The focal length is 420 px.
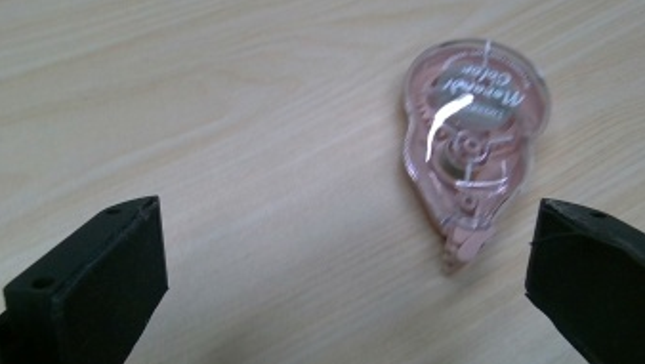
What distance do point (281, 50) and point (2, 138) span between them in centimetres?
11.2

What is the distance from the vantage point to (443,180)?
0.463 ft

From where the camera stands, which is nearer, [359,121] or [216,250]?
[216,250]

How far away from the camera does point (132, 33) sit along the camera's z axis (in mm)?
181

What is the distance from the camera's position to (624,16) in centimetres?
19.7

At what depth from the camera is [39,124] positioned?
152 millimetres

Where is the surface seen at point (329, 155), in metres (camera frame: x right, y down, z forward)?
(0.002, -0.010, 0.149)

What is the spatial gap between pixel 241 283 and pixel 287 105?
0.072 meters

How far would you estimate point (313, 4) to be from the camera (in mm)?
194

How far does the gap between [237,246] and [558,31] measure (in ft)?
0.556

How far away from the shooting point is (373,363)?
113 mm

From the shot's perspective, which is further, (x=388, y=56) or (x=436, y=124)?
(x=388, y=56)

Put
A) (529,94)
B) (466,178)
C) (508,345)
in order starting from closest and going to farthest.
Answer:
(508,345)
(466,178)
(529,94)

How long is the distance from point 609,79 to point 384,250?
12.5cm

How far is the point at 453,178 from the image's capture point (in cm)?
14.1

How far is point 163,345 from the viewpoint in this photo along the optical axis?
11.3cm

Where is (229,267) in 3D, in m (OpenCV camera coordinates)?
(-0.028, 0.026, 0.126)

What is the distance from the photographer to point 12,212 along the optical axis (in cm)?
13.3

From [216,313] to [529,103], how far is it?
0.135m

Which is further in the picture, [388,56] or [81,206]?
[388,56]

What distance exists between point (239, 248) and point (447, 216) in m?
0.067

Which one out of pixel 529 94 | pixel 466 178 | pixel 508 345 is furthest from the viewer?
pixel 529 94

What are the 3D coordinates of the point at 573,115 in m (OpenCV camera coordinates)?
(0.097, -0.026, 0.163)
